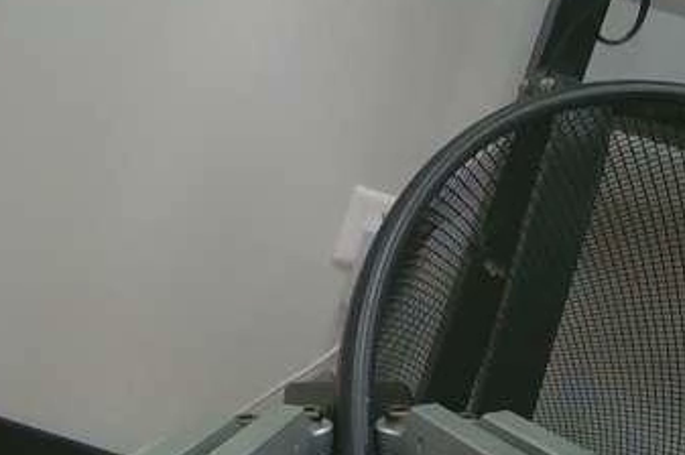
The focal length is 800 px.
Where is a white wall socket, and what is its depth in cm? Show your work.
Position in the image: (352, 232)
Opposite edges: (339, 265), (376, 190)
Size in pixels = sqrt((376 - 339)**2 + (265 - 190)**2) = 84 px
Actual size ~ 8.7 cm
Depth = focal length * actual size / size in pixels = 800 * 8.7 / 84 = 82.9 cm
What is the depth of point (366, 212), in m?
0.828
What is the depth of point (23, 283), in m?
0.877
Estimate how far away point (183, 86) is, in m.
0.832
